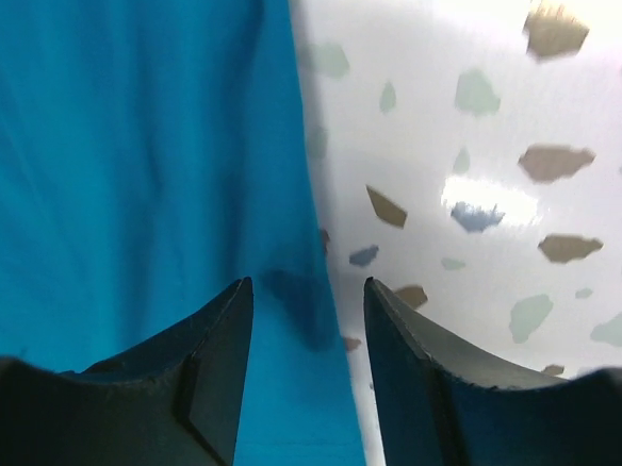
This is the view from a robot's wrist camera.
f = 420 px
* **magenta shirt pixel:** Not in the image.
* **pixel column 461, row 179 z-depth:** 13.5 cm.
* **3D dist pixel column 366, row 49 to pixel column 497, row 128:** 4.6 cm.
